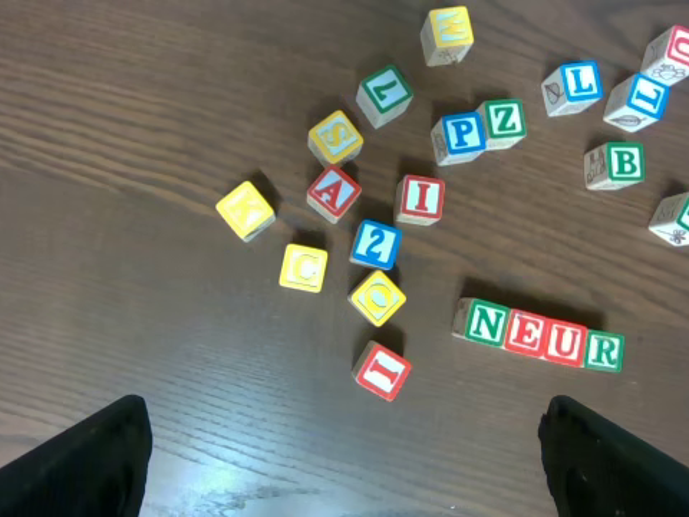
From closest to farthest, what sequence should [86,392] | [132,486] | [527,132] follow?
[132,486] → [86,392] → [527,132]

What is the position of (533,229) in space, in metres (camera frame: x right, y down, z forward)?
(0.152, -0.024, 0.376)

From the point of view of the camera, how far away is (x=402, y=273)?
0.363 m

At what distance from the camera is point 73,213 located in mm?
344

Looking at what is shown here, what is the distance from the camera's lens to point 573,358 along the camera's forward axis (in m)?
0.339

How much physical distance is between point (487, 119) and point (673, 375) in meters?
0.257

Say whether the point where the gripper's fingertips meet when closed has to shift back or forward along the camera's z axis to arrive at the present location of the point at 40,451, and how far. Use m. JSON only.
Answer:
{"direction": "back", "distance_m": 0.024}

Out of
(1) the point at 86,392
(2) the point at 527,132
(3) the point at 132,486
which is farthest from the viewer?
(2) the point at 527,132

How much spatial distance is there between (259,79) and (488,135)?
0.182 m

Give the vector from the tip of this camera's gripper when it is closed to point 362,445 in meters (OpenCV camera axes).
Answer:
(0.015, 0.107, 0.255)

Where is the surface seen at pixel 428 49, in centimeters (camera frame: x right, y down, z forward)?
(6.6, -16.4, 36.6)

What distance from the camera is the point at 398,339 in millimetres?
359

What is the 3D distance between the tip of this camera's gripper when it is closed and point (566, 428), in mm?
43

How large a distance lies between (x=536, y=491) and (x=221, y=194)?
334 millimetres

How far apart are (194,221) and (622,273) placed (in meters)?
0.344

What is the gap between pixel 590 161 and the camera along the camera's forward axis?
37.5cm

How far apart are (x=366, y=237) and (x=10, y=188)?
266 mm

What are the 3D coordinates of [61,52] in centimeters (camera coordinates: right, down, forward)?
(-21.7, -15.8, 35.2)

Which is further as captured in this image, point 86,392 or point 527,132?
point 527,132

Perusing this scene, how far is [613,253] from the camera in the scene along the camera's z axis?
14.98 inches

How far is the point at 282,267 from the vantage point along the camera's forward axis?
0.325m

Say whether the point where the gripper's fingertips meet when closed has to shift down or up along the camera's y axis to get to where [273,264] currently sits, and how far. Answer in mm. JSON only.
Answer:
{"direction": "up", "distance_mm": 29}

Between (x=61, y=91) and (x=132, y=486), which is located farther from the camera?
(x=61, y=91)

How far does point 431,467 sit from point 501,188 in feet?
0.736

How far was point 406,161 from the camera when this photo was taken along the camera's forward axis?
37.0 cm

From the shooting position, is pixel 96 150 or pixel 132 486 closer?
pixel 132 486

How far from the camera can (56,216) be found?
0.342 meters
